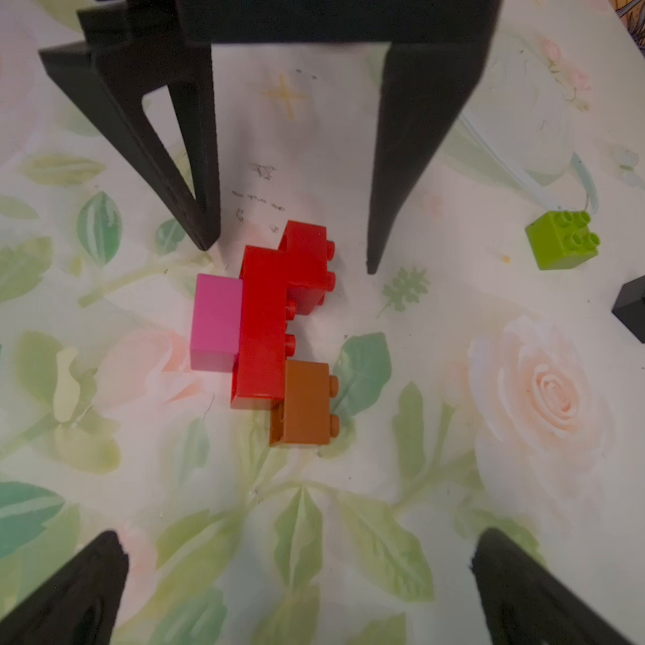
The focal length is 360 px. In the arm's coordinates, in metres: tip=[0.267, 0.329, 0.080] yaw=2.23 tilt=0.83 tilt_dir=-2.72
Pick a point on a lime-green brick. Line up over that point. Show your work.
Lime-green brick: pixel (564, 243)
Spot straight below the gripper: (261, 514)
Gap right in the picture ≈ 0.189 m
Gap up in the picture ≈ 0.148 m
Picture right, in the arm's axes = (cos(yaw), sin(yaw)) = (cos(2.23), sin(2.23)) = (-0.612, 0.790)
Picture up, in the arm's axes = (-sin(yaw), cos(yaw)) = (-0.790, -0.612)
Move = gap right * picture right + gap up * picture up = 0.189 * (-0.612, 0.790) + 0.148 * (-0.790, -0.612) = (-0.233, 0.059) m
Target = tip + move = (0.267, 0.329) + (-0.233, 0.059) = (0.034, 0.388) m
Distance to move = sqrt((-0.233)^2 + 0.059^2) = 0.240 m
Lined up before the move (within 0.02 m)? 0.240 >= 0.02, so no
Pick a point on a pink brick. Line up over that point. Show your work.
Pink brick: pixel (217, 296)
Spot straight below the gripper: (261, 514)
Gap right in the picture ≈ -0.027 m
Gap up in the picture ≈ 0.079 m
Picture right, in the arm's axes = (cos(yaw), sin(yaw)) = (cos(2.23), sin(2.23)) = (-0.612, 0.790)
Picture up, in the arm's axes = (-sin(yaw), cos(yaw)) = (-0.790, -0.612)
Move = gap right * picture right + gap up * picture up = -0.027 * (-0.612, 0.790) + 0.079 * (-0.790, -0.612) = (-0.046, -0.070) m
Target = tip + move = (0.267, 0.329) + (-0.046, -0.070) = (0.221, 0.259) m
Distance to move = sqrt((-0.046)^2 + (-0.070)^2) = 0.084 m
Lined up before the move (within 0.02 m)? 0.084 >= 0.02, so no
